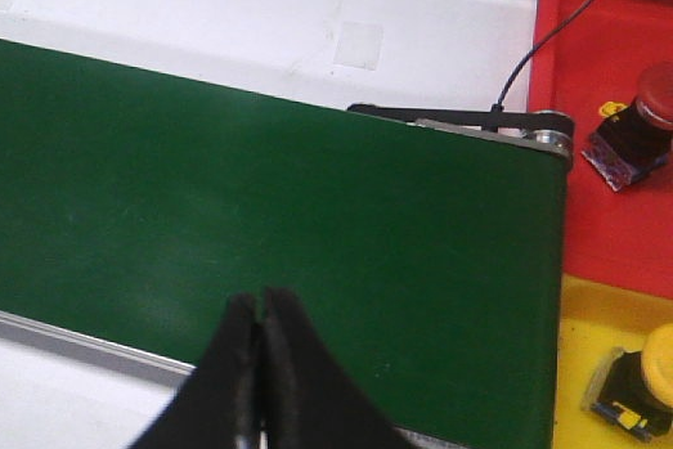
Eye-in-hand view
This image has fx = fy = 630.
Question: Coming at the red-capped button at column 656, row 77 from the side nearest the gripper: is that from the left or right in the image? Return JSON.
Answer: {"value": "left"}

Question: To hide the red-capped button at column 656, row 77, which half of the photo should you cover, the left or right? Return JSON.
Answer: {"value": "right"}

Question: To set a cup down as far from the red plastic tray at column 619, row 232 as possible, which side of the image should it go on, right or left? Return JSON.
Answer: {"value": "left"}

